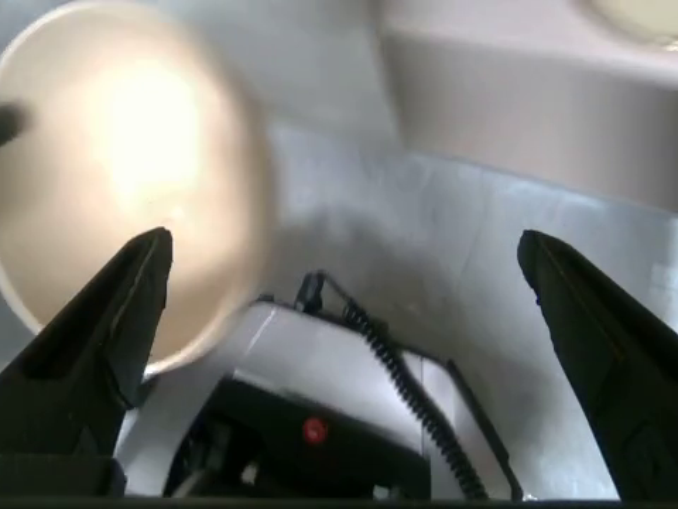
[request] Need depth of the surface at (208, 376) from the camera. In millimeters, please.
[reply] 565
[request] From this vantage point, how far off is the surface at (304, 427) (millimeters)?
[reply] 529
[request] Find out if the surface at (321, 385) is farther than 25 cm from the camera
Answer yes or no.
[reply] yes
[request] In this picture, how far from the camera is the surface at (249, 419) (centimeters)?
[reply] 55.1
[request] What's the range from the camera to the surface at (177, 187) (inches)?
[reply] 10.2
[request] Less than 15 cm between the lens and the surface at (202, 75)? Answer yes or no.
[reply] no
